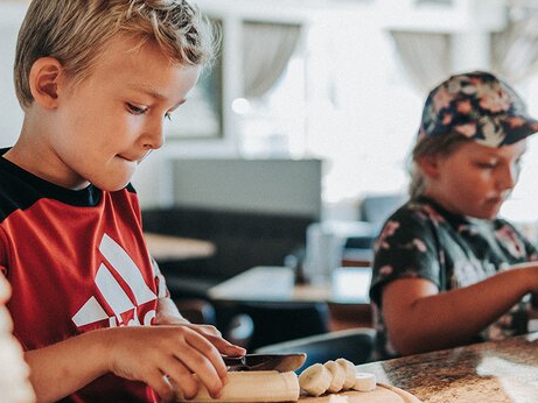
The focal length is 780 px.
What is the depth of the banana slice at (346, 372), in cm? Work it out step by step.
Opposite edges: (341, 358), (348, 389)
Real size ≈ 4.1 cm
Size in the image = sqrt((348 - 341)^2 + (389 - 358)^2) = 32 px
Distance = focal length * real size / size in the image = 780 * 4.1 / 32 = 99.9 cm
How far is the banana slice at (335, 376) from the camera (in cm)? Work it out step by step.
Opposite edges: (333, 360), (337, 392)
Real size ≈ 4.1 cm
Size in the image = sqrt((337 - 333)^2 + (392 - 360)^2) = 32 px
Distance = focal length * real size / size in the image = 780 * 4.1 / 32 = 99.9 cm
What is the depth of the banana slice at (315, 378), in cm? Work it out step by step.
Opposite edges: (298, 379), (332, 379)
Real size ≈ 4.3 cm
Size in the image = 332 - 298 = 34 px
Distance = focal length * real size / size in the image = 780 * 4.3 / 34 = 98.6 cm
